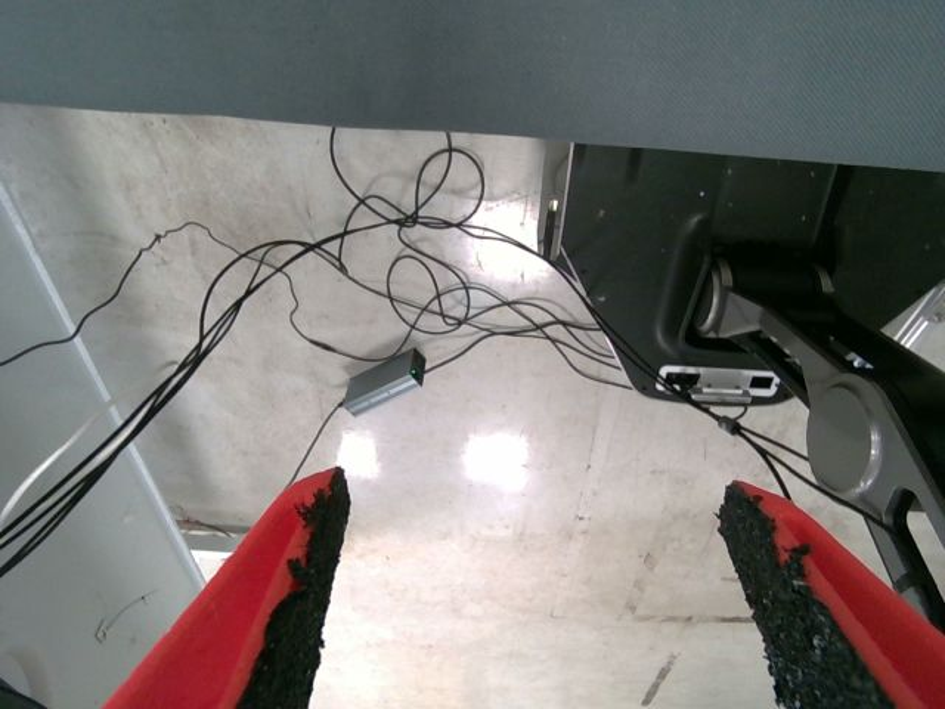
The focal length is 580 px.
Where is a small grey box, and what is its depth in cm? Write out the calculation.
Location: (399, 375)
Edge pixels: (346, 399), (424, 363)
Size in pixels = √((424 − 346)² + (399 − 363)²) = 86 px
Actual size ≈ 20.7 cm
Distance from the camera = focal length × actual size / size in pixels = 580 × 20.7 / 86 = 139.6 cm
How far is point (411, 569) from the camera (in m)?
2.068
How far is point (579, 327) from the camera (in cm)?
134.6
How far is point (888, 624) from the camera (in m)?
0.066
